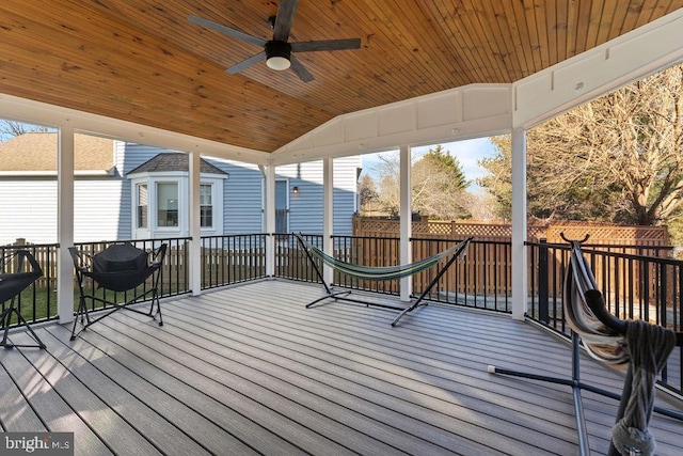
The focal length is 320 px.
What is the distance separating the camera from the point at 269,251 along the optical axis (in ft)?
20.8

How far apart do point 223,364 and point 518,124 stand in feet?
12.7

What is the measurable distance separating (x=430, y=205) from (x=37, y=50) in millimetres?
11063

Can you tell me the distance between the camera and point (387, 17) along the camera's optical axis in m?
2.69

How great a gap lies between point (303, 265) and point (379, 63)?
13.5 feet

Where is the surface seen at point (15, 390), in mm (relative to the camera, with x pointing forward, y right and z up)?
(2191, -2204, -1097)

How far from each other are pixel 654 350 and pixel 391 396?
58.6 inches

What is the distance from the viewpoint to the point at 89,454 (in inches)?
63.2

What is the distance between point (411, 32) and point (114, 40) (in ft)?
8.81

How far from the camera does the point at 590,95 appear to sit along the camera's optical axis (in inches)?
114

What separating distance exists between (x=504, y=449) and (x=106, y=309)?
4543 millimetres

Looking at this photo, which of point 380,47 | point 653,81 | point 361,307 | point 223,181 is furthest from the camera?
point 223,181

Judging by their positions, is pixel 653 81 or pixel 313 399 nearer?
pixel 313 399

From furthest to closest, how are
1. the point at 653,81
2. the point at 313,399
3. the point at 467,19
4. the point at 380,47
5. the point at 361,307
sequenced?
the point at 653,81, the point at 361,307, the point at 380,47, the point at 467,19, the point at 313,399

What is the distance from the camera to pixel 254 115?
4.76 metres

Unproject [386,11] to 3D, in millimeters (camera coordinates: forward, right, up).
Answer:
(2605, 365, 1741)

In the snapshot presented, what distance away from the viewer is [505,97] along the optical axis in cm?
383

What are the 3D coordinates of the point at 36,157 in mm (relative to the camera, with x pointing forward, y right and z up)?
(8602, -8085, 1869)

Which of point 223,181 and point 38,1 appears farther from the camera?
point 223,181

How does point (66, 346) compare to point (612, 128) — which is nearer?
point (66, 346)

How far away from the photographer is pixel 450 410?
1.97m

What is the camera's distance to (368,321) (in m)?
3.72

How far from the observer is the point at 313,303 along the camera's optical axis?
436 cm
